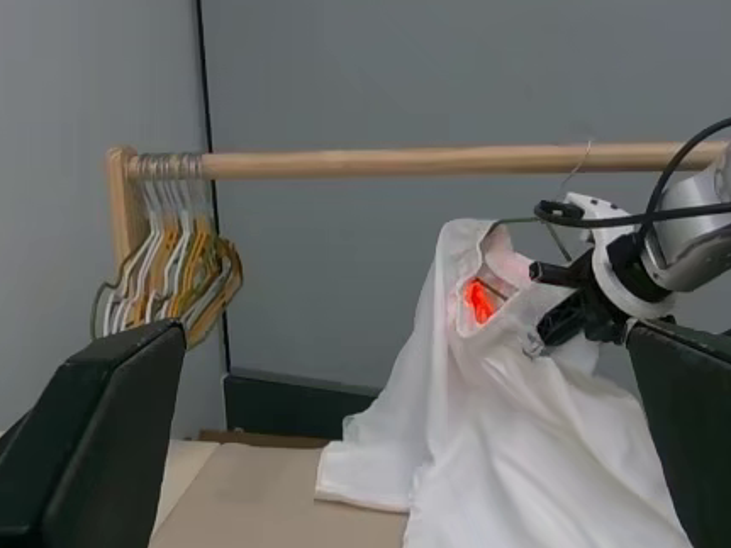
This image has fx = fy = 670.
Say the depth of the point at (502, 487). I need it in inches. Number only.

22.9

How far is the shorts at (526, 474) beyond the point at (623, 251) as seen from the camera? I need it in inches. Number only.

4.1

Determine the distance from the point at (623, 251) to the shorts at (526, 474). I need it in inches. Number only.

8.7

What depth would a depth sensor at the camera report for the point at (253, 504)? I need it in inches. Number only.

24.1

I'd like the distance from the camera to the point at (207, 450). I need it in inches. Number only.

28.3

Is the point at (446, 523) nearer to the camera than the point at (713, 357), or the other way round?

point at (713, 357)

